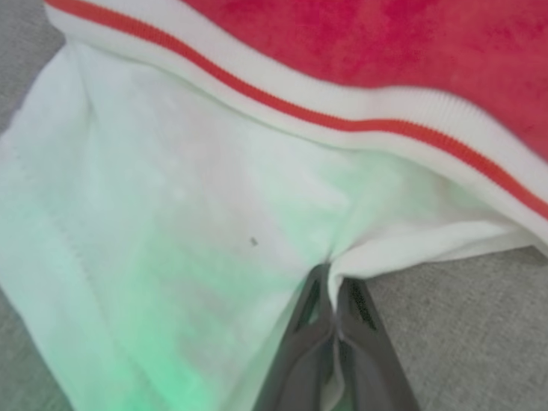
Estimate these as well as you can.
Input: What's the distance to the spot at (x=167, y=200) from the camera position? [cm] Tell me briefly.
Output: The distance from the camera to the spot at (x=167, y=200) is 10.5 cm.
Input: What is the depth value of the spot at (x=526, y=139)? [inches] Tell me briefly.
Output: Seen from the camera, the spot at (x=526, y=139) lies at a depth of 3.2 in.
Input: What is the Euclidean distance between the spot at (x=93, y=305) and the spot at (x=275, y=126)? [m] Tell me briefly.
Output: The estimated distance from the spot at (x=275, y=126) to the spot at (x=93, y=305) is 0.067 m.
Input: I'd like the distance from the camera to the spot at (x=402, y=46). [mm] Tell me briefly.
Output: The distance between the lens and the spot at (x=402, y=46) is 101 mm.
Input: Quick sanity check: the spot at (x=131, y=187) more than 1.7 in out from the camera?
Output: Yes.
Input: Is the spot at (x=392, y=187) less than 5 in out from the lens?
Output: Yes.
